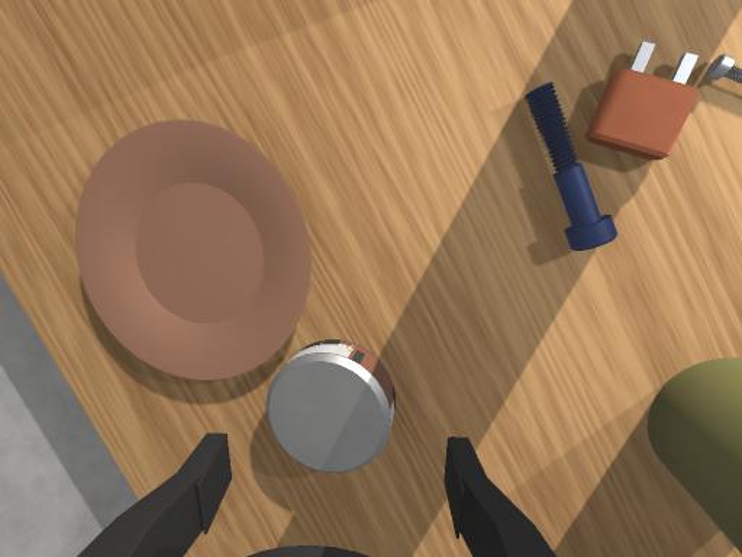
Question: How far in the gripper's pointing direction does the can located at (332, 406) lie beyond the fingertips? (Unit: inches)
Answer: about 3.1in

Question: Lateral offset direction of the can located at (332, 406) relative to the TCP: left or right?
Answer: left

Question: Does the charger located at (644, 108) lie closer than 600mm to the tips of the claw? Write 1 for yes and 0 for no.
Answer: 1

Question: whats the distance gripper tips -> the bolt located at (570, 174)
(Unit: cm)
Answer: about 18.8cm

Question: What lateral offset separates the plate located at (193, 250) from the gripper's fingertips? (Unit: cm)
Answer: left: 11.6cm

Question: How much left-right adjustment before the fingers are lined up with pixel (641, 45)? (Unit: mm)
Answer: right: 157mm

